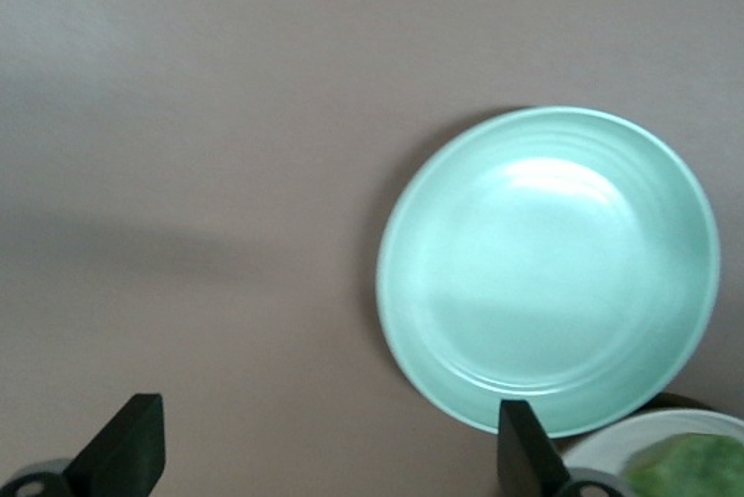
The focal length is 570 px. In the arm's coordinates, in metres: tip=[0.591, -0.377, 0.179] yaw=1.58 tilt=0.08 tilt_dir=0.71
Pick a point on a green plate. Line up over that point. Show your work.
Green plate: pixel (547, 271)
Where the gripper would land: (334, 268)
Error right in the image ≈ 0.129 m
Error up in the image ≈ -0.005 m
Image right, in the arm's axes = (cos(yaw), sin(yaw)) = (cos(1.58), sin(1.58)) = (-0.009, 1.000)
Image up, in the arm's axes = (-sin(yaw), cos(yaw)) = (-1.000, -0.009)
Move = error right × image right + error up × image up = 0.129 × (-0.009, 1.000) + (-0.005) × (-1.000, -0.009) = (0.004, 0.129) m
New position = tip + move = (0.591, -0.377) + (0.004, 0.129) = (0.595, -0.248) m
Distance to move = √(0.004² + 0.129²) = 0.129 m
Lined up already (within 0.02 m)? 0.129 ≥ 0.02, so no
